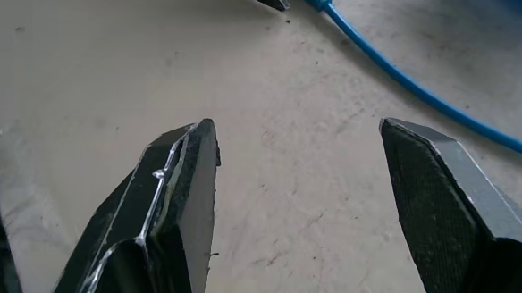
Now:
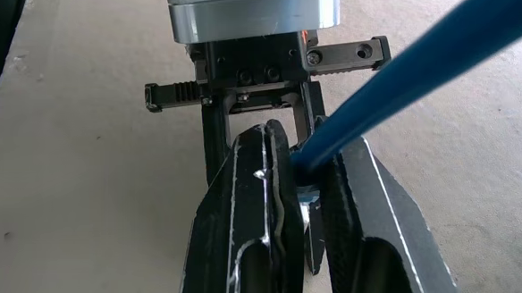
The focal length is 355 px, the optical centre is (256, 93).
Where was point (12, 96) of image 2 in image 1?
out of view
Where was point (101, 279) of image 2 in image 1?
[99, 55]
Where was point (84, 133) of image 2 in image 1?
out of view
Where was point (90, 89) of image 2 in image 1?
out of view
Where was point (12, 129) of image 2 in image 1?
out of view
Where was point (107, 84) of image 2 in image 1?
out of view
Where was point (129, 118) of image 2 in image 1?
out of view
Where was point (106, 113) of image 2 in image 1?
out of view
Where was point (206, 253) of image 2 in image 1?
on the gripper
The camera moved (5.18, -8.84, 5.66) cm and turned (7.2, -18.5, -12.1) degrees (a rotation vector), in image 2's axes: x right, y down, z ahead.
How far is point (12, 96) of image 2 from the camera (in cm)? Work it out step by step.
In image 1: out of view, so can't triangulate
Depth by eye: about 23.9 cm
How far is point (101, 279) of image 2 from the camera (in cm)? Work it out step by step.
In image 1: (99, 55)
Lens distortion: small
With the camera's turn undone = (99, 55) rotated by (-7.2, 18.5, 12.1) degrees = (229, 83)
Disparity in y = 83 - 279 = -196 px
Pixels from centre = 83 - 93 = -10 px
Depth = (focal length * move down - pixels from centre * move ahead) / disparity = (355 * (-8.84) - (-10) * 5.66) / (-196) = (-3138.2 - (-56.6)) / (-196) = -3081.6 / (-196) = 15.7 cm
